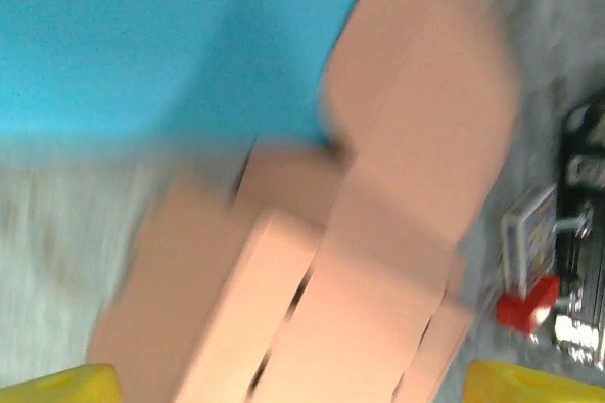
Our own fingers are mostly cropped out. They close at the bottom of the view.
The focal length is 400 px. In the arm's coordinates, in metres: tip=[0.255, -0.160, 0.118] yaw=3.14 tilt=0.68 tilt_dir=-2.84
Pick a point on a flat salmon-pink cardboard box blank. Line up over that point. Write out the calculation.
Flat salmon-pink cardboard box blank: pixel (359, 294)
Spot straight below the gripper: (147, 272)
Error right in the image ≈ 0.110 m
Error up in the image ≈ -0.032 m
Image right, in the arm's axes = (cos(yaw), sin(yaw)) = (cos(3.14), sin(3.14)) = (-1.000, 0.002)
Image up, in the arm's axes = (-sin(yaw), cos(yaw)) = (-0.002, -1.000)
Move = error right × image right + error up × image up = 0.110 × (-1.000, 0.002) + (-0.032) × (-0.002, -1.000) = (-0.110, 0.032) m
New position = tip + move = (0.255, -0.160) + (-0.110, 0.032) = (0.145, -0.128) m
Length of the move = √((-0.110)² + 0.032²) = 0.115 m
Lined up already (within 0.02 m)? 0.115 ≥ 0.02, so no
